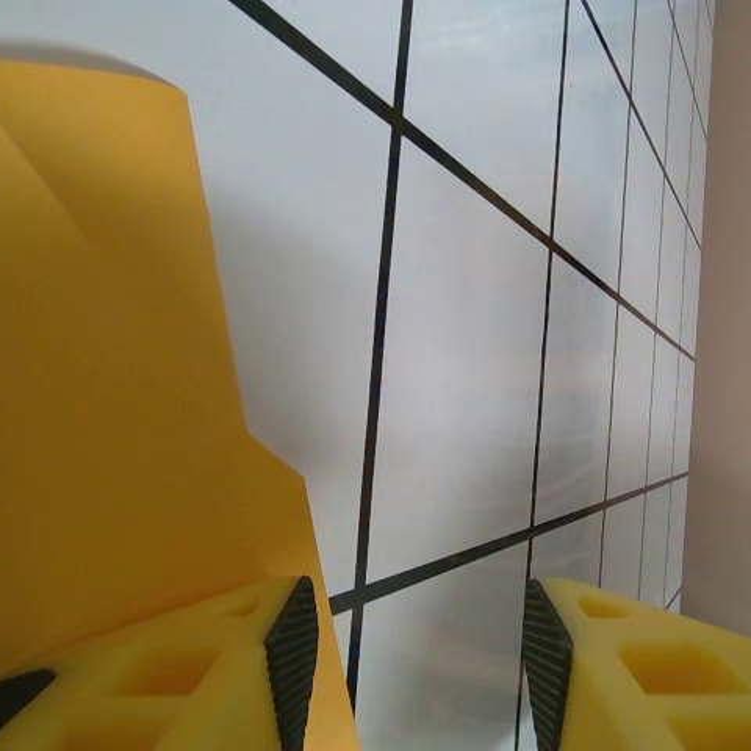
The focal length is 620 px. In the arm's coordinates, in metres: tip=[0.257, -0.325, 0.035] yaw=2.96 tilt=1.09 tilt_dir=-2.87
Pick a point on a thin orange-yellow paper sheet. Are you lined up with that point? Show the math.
Thin orange-yellow paper sheet: pixel (97, 492)
Going straight down, the gripper lands at: (300, 575)
Error right in the image ≈ -0.036 m
Error up in the image ≈ 0.022 m
Image right, in the arm's axes = (cos(yaw), sin(yaw)) = (cos(2.96), sin(2.96)) = (-0.984, 0.181)
Image up, in the arm's axes = (-sin(yaw), cos(yaw)) = (-0.181, -0.984)
Move = error right · image right + error up · image up = -0.036 · (-0.984, 0.181) + 0.022 · (-0.181, -0.984) = (0.031, -0.028) m
Target = tip + move = (0.257, -0.325) + (0.031, -0.028) = (0.288, -0.353) m
Distance to move = √(0.031² + (-0.028)²) = 0.042 m
Lined up (within 0.02 m)? 0.042 ≥ 0.02, so no
